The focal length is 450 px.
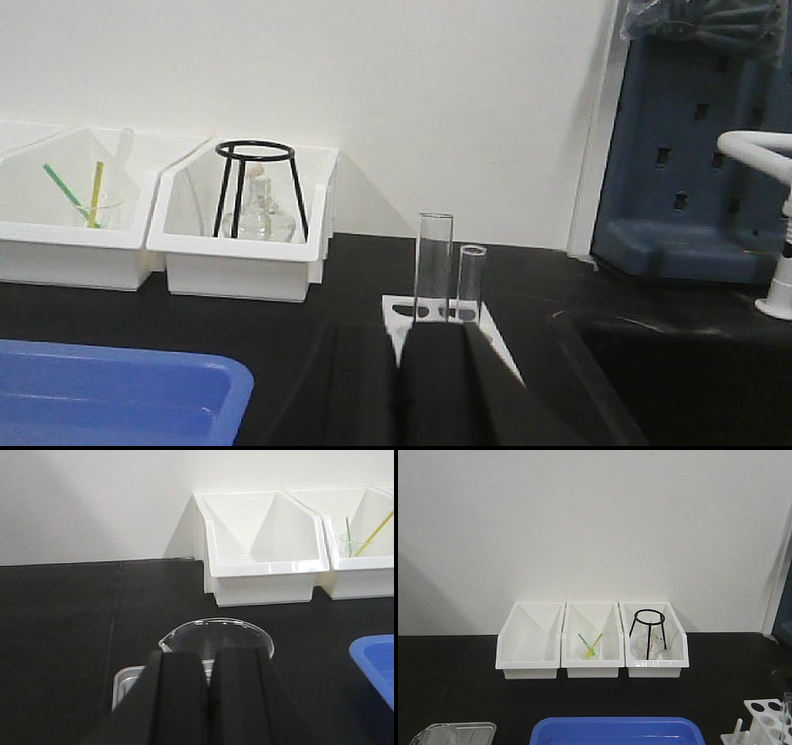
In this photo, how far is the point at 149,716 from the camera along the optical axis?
0.081 m

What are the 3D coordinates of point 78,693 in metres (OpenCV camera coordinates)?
(-0.112, 0.090, 0.433)

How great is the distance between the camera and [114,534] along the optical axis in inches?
29.56

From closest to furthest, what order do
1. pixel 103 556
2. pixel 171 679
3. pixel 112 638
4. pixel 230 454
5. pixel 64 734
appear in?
pixel 171 679
pixel 64 734
pixel 112 638
pixel 230 454
pixel 103 556

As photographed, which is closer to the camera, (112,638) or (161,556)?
(112,638)

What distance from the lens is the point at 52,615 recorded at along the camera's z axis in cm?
58.3

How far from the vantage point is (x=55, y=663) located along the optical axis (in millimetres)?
481

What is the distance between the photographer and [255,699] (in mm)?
88

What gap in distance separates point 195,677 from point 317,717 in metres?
0.326

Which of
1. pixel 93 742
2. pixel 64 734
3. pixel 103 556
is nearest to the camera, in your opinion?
pixel 93 742

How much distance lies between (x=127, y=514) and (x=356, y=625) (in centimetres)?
40.6

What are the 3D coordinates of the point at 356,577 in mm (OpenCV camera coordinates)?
(212, -27, 589)

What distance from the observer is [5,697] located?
430 mm

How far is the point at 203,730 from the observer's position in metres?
0.084

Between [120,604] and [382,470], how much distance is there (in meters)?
0.502

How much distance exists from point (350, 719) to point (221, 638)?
13.0cm

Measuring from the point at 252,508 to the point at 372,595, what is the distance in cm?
24.7

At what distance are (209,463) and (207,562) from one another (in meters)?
0.229

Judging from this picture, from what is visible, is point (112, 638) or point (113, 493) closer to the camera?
point (112, 638)

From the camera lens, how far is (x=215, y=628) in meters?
0.399

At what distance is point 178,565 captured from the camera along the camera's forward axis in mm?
737

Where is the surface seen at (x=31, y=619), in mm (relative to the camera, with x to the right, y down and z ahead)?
(-207, 27, 570)

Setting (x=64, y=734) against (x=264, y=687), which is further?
(x=64, y=734)
